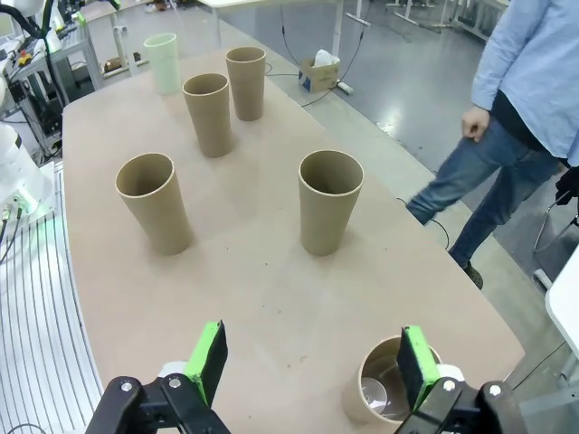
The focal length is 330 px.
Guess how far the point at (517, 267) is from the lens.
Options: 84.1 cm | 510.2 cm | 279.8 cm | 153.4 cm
153.4 cm
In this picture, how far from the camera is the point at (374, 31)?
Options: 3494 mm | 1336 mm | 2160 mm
3494 mm
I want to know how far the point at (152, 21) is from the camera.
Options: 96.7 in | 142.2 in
142.2 in
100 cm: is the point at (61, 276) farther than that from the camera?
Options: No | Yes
No
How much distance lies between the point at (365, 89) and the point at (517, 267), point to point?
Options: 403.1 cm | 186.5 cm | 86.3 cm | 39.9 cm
186.5 cm
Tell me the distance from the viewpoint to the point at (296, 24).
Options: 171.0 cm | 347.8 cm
347.8 cm
